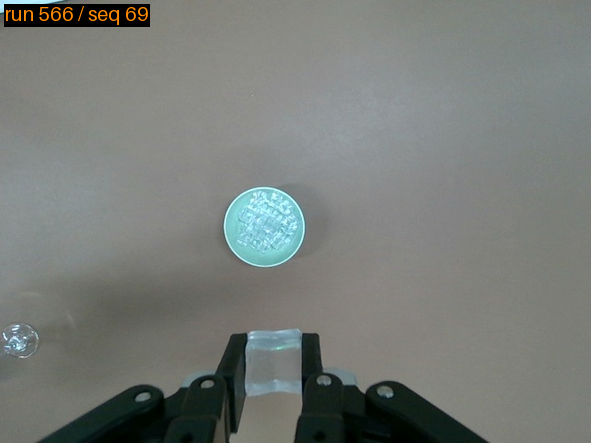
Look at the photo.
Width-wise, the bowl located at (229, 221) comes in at 13.7 centimetres.
